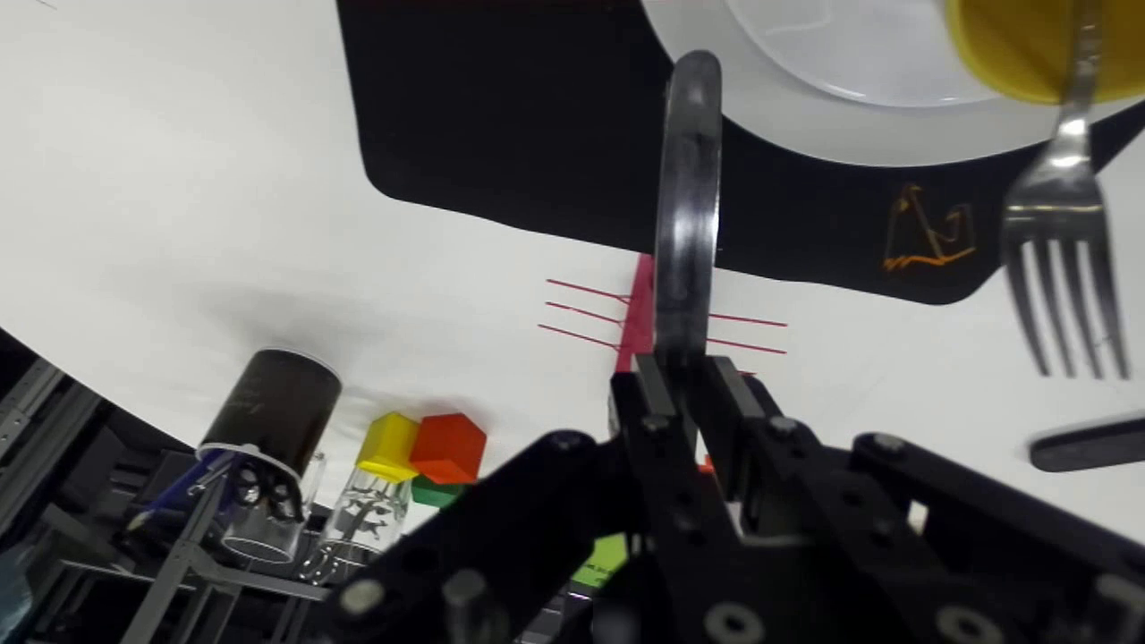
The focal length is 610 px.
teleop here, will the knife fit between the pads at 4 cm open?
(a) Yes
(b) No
a

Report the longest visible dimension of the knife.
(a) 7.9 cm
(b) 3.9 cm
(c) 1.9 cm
a

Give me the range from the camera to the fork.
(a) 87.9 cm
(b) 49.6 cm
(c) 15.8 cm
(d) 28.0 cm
c

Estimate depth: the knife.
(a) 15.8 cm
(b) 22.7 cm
a

